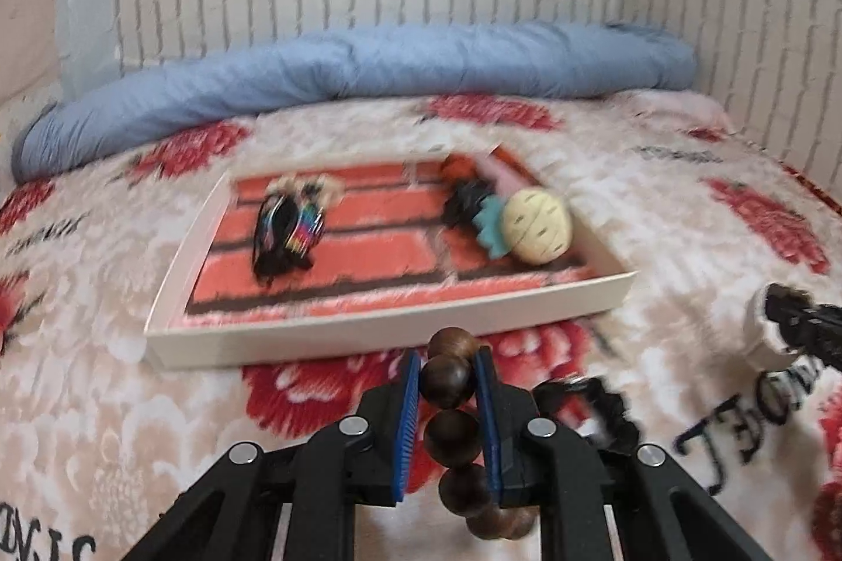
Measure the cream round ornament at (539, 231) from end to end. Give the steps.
Actual size ≈ 6.1 cm
Endpoints: (520, 190), (553, 259)
Size in pixels = √((553 - 520)² + (259 - 190)²) = 76 px
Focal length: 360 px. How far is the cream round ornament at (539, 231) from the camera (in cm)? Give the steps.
Depth = focal length · actual size / size in pixels = 360 · 6.1 / 76 = 28.9 cm
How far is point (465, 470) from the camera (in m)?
0.10
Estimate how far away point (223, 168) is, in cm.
42.8
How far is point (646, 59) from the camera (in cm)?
74.2
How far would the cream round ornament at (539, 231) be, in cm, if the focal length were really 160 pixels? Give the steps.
Depth = focal length · actual size / size in pixels = 160 · 6.1 / 76 = 12.8 cm
